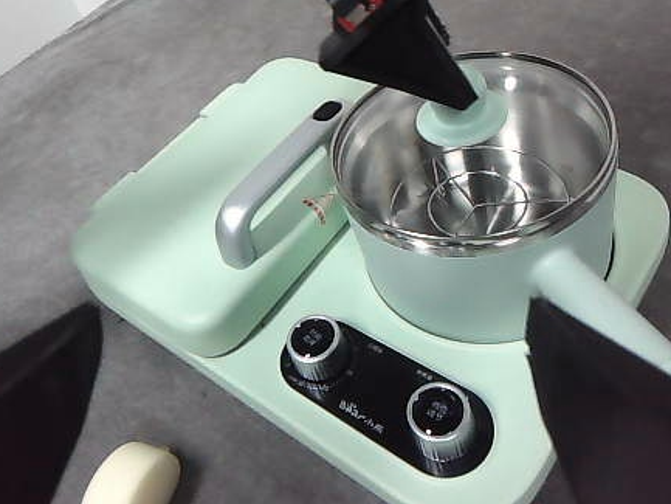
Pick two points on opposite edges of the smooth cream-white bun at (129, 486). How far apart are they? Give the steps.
Actual size ≈ 5.3 cm
Edges: (89, 486), (175, 486)
Apparent size = 175 - 89 = 86 px
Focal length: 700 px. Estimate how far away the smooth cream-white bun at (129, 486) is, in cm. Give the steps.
Depth = focal length · actual size / apparent size = 700 · 5.3 / 86 = 43.1 cm
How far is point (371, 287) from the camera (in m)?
0.446
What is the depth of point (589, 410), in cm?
9.8
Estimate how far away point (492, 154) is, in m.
0.393
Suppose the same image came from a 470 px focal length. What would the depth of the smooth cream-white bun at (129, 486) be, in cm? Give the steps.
Depth = focal length · actual size / apparent size = 470 · 5.3 / 86 = 29.0 cm
